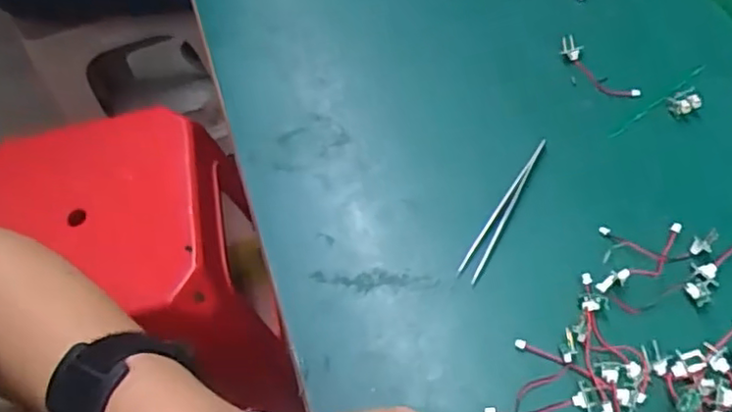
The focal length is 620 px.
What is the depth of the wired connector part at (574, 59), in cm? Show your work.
Edge pixels: (562, 37), (637, 97)
True size across the line of sight ≈ 6.2 cm
Size in the image = √((637 - 562)² + (97 - 37)²) = 96 px
Distance = focal length · true size / size in the image = 620 · 6.2 / 96 = 40.0 cm
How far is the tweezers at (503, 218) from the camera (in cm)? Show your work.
Edge pixels: (545, 143), (473, 274)
True size across the line of sight ≈ 8.8 cm
Size in the image = √((545 - 473)² + (274 - 143)²) = 149 px
Distance = focal length · true size / size in the image = 620 · 8.8 / 149 = 36.6 cm
